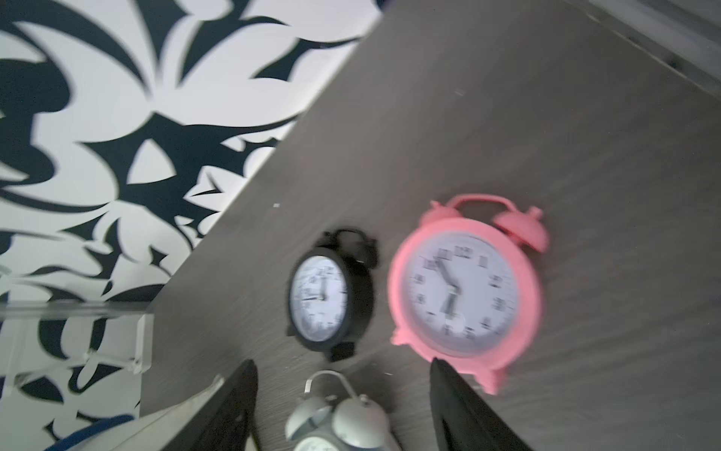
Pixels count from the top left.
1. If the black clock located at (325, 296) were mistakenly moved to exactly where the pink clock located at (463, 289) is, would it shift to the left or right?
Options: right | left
right
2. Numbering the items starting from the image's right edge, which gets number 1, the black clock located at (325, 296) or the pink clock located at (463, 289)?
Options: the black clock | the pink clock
the pink clock
